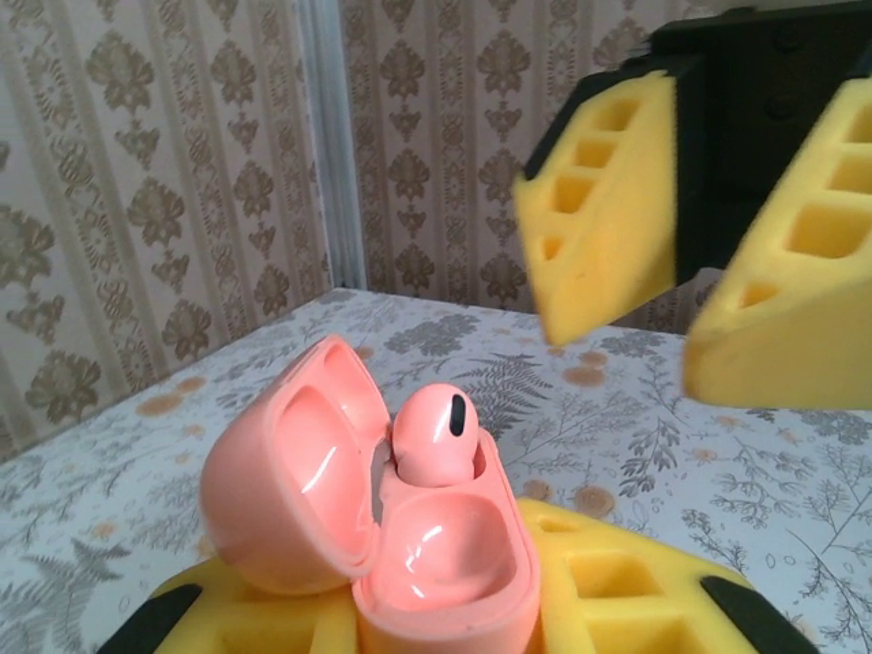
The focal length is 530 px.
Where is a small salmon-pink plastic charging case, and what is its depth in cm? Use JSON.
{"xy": [443, 578], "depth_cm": 6.8}
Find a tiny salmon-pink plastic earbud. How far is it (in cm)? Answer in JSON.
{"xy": [433, 439], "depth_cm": 8.9}
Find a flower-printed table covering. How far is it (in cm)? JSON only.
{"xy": [758, 491], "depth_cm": 36.5}
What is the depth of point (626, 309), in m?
0.131
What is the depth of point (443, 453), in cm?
8.7
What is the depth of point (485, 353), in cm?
57.5
